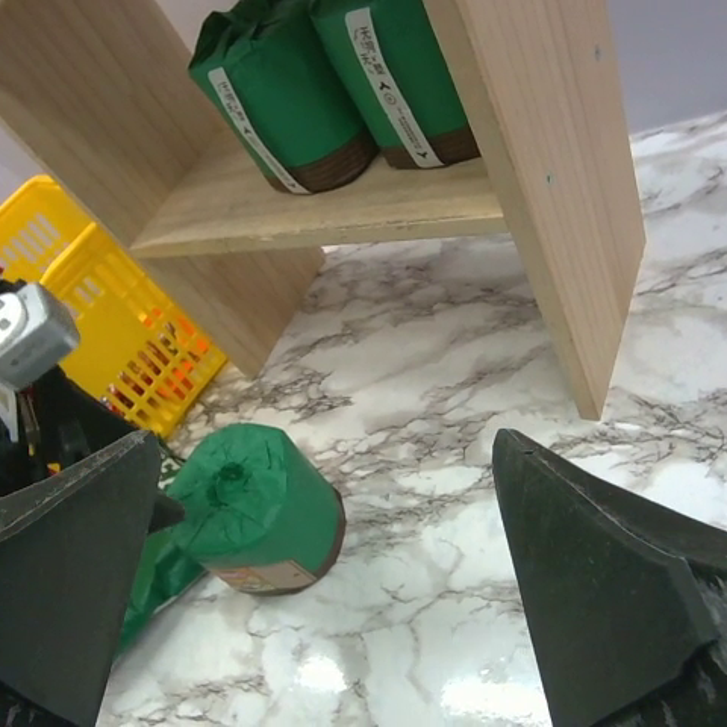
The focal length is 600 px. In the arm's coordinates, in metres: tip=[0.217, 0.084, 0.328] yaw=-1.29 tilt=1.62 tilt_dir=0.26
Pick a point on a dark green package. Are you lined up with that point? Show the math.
Dark green package: at (380, 44)
Spot straight below the gripper: (581, 720)
Error right in the image ~ 0.027 m (as if seen from straight overhead; perspective puts the point's pixel left of the landing spot)
Error up in the image ~ 0.264 m
Image right, in the arm's axes = (cos(yaw), sin(yaw)) = (cos(-1.29), sin(-1.29)) = (0.277, -0.961)
Image up, in the arm's axes = (-sin(yaw), cos(yaw)) = (0.961, 0.277)
Move = error right * image right + error up * image up = 0.027 * (0.277, -0.961) + 0.264 * (0.961, 0.277) = (0.261, 0.047) m
New position = tip + move = (0.217, 0.084) + (0.261, 0.047) = (0.478, 0.131) m
Distance to move = sqrt(0.261**2 + 0.047**2) = 0.265 m
Lined up (within 0.02 m)? 0.265 >= 0.02, so no
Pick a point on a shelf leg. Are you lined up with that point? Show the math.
Shelf leg: at (532, 61)
Spot straight below the gripper: (581, 720)
Error right in the image ~ 0.096 m (as if seen from straight overhead; perspective puts the point's pixel left of the landing spot)
Error up in the image ~ 0.238 m
Image right, in the arm's axes = (cos(yaw), sin(yaw)) = (cos(-1.29), sin(-1.29)) = (0.277, -0.961)
Image up, in the arm's axes = (-sin(yaw), cos(yaw)) = (0.961, 0.277)
Move = error right * image right + error up * image up = 0.096 * (0.277, -0.961) + 0.238 * (0.961, 0.277) = (0.255, -0.026) m
New position = tip + move = (0.217, 0.084) + (0.255, -0.026) = (0.472, 0.058) m
Distance to move = sqrt(0.255**2 + (-0.026)**2) = 0.256 m
Lined up (within 0.02 m)? 0.256 >= 0.02, so no
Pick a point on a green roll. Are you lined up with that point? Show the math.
Green roll: at (262, 526)
Spot straight below the gripper: (581, 720)
Error right in the image ~ -0.168 m
Error up in the image ~ 0.120 m
Image right, in the arm's axes = (cos(yaw), sin(yaw)) = (cos(-1.29), sin(-1.29)) = (0.277, -0.961)
Image up, in the arm's axes = (-sin(yaw), cos(yaw)) = (0.961, 0.277)
Move = error right * image right + error up * image up = -0.168 * (0.277, -0.961) + 0.120 * (0.961, 0.277) = (0.069, 0.195) m
New position = tip + move = (0.217, 0.084) + (0.069, 0.195) = (0.286, 0.279) m
Distance to move = sqrt(0.069**2 + 0.195**2) = 0.207 m
Lined up (within 0.02 m)? 0.207 >= 0.02, so no
